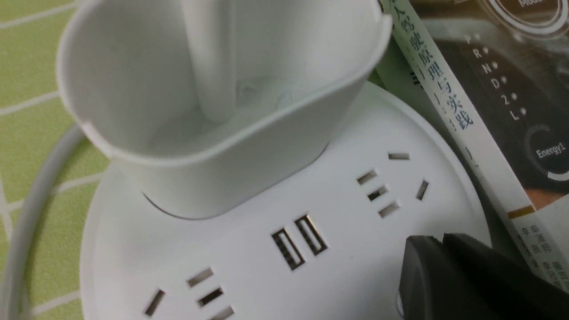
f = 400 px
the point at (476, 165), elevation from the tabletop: 0.018 m
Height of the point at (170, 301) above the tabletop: 0.026 m
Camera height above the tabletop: 0.151 m
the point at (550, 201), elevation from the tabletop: 0.027 m
